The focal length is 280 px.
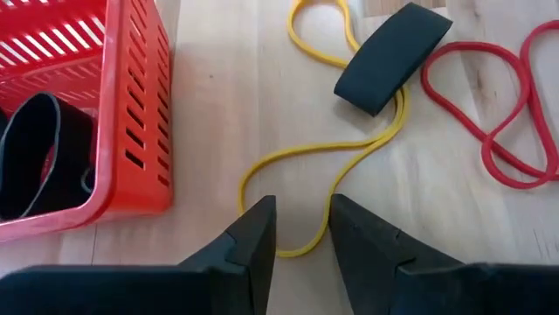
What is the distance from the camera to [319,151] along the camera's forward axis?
10.2cm

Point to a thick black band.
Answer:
(36, 150)

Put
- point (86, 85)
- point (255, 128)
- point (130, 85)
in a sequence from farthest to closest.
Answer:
point (86, 85), point (255, 128), point (130, 85)

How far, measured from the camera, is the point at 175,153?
0.109 meters

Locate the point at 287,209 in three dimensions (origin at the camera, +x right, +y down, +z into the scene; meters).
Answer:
(0.002, 0.017, 0.098)

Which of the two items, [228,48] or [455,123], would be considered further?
[228,48]

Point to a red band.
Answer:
[506, 114]

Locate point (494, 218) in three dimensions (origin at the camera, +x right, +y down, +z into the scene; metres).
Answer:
(0.069, 0.019, 0.090)

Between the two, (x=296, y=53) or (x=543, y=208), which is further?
(x=296, y=53)

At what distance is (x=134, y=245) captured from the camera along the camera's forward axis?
0.339 feet

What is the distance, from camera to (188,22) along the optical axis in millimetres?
129

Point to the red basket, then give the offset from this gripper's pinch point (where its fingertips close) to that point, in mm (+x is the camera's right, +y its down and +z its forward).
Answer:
(131, 114), offset (-55, -33, -25)

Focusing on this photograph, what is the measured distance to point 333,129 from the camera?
0.340ft

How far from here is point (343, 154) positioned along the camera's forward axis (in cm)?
10.1

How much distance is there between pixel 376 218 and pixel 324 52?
69 mm

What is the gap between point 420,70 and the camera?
0.107 metres

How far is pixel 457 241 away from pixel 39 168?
0.519 feet

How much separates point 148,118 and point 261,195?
0.152 feet

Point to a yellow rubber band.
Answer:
(350, 143)

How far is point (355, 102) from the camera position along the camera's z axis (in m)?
0.102

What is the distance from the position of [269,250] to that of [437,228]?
2.17 inches
